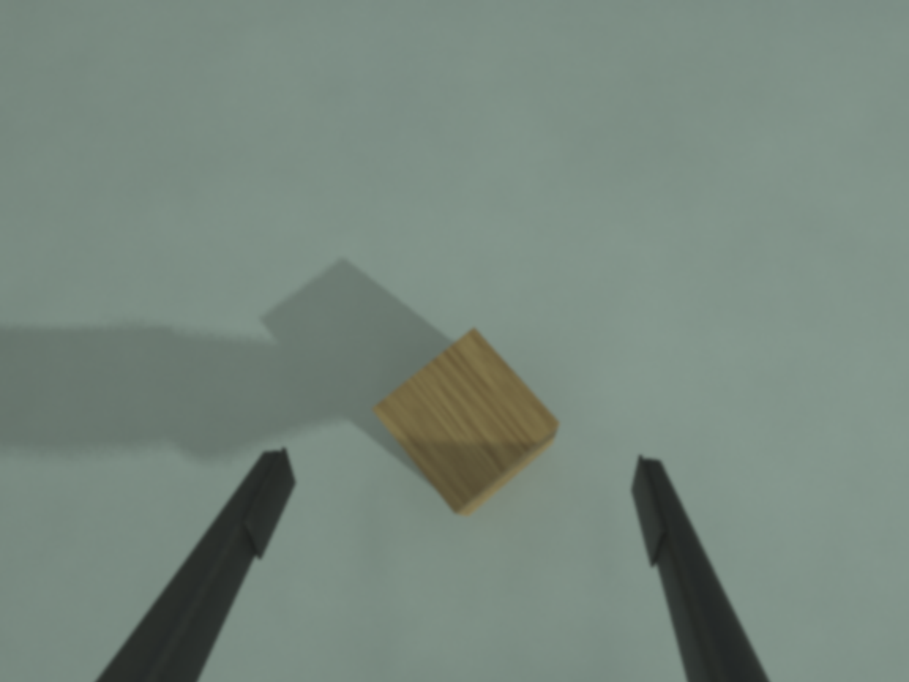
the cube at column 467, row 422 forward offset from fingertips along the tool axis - 0.011 meters
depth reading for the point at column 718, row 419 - 0.187 meters
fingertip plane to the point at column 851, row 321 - 0.068 meters
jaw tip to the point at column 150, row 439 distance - 0.126 meters
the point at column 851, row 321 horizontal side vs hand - right
